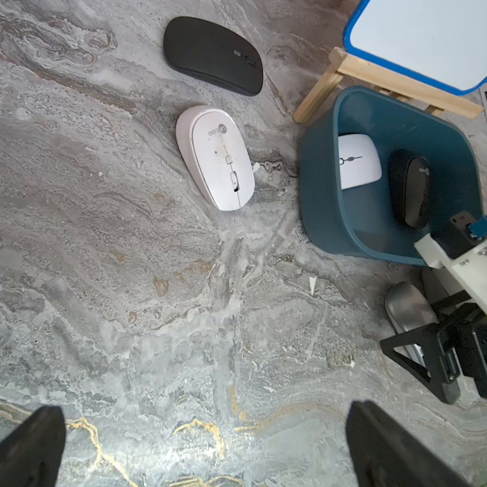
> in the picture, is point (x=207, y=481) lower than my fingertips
Yes.
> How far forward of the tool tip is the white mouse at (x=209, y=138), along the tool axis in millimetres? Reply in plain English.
221 mm along the approach axis.
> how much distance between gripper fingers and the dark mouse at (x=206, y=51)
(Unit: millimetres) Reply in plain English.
I'd put it at 303 mm.
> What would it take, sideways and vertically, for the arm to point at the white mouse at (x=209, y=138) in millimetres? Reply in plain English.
3 mm right and 35 mm up should do it.
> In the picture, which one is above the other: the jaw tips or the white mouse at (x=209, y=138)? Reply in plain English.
In the picture, the white mouse at (x=209, y=138) is above the jaw tips.
